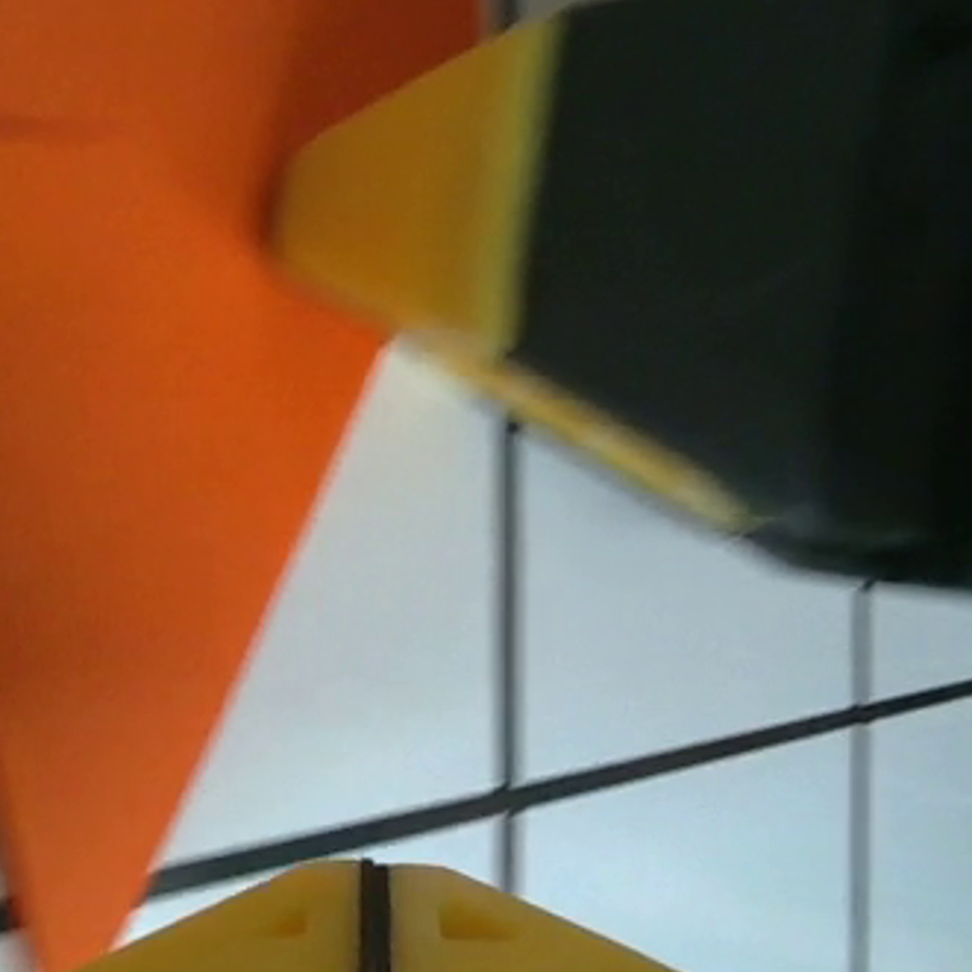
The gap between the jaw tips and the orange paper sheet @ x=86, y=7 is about 4.0 in.
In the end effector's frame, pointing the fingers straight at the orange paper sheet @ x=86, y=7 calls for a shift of 1.3 in left and 2.5 in up.
